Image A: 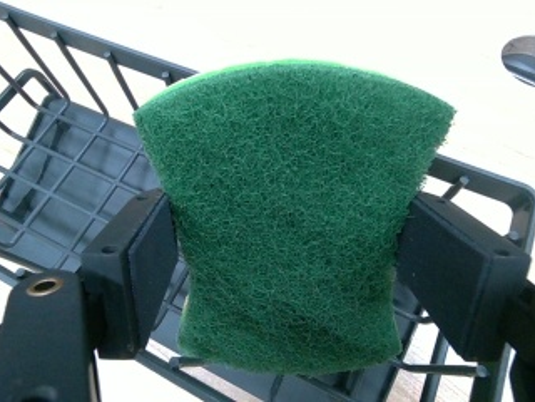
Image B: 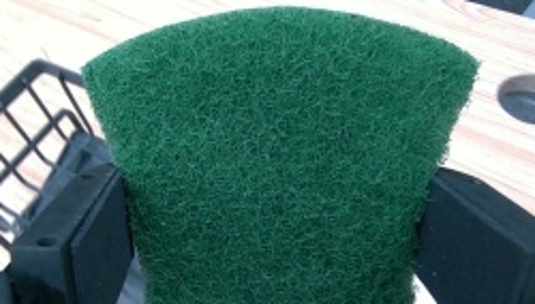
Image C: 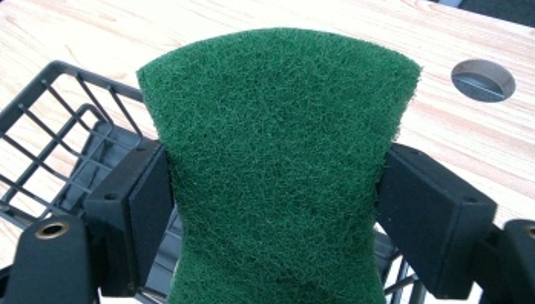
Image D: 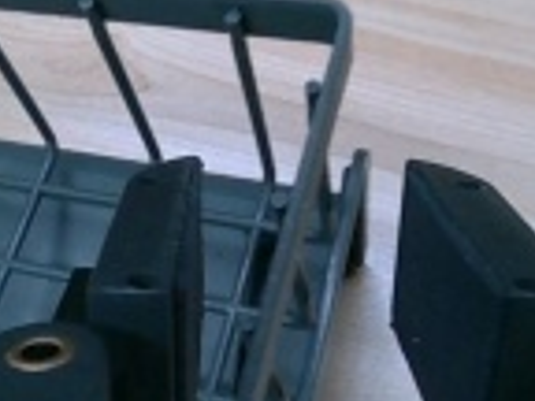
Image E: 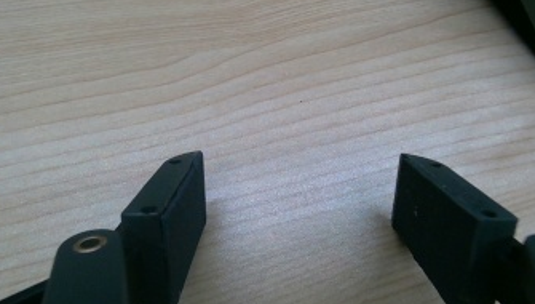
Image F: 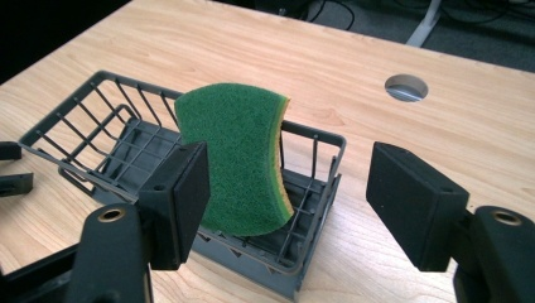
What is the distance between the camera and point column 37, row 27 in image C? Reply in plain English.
In camera coordinates, point column 37, row 27 in image C has a depth of 383 mm.
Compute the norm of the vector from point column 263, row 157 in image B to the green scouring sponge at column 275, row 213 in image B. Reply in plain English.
Between point column 263, row 157 in image B and the green scouring sponge at column 275, row 213 in image B, the distance is 11 mm.
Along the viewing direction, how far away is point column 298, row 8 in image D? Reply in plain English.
The camera is separated from point column 298, row 8 in image D by 129 mm.
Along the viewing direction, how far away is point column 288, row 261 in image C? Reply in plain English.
Relative to the camera, point column 288, row 261 in image C sits at a depth of 90 mm.
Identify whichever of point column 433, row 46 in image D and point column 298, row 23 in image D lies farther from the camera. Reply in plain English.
Between point column 433, row 46 in image D and point column 298, row 23 in image D, the one lying at greater depth is point column 433, row 46 in image D.
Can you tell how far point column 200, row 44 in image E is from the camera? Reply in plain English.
Measured from the camera, point column 200, row 44 in image E is 151 mm away.
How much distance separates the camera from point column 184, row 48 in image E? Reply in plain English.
Looking through the camera, point column 184, row 48 in image E is about 150 mm away.
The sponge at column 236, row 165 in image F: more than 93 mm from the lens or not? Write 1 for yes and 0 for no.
1
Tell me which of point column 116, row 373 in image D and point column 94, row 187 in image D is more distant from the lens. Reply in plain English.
Comparing how far point column 116, row 373 in image D and point column 94, row 187 in image D are from the camera, the farther is point column 94, row 187 in image D.
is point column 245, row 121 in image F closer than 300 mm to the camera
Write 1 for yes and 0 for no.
1
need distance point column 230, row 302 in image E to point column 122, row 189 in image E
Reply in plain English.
Point column 122, row 189 in image E lies at a distance from point column 230, row 302 in image E of about 53 mm.
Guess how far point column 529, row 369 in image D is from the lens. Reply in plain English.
The photo places point column 529, row 369 in image D at a depth of 78 mm.
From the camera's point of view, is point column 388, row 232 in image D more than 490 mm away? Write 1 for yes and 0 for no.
0
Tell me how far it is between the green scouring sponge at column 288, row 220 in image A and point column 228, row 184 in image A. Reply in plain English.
Between the green scouring sponge at column 288, row 220 in image A and point column 228, row 184 in image A, the distance is 17 mm.
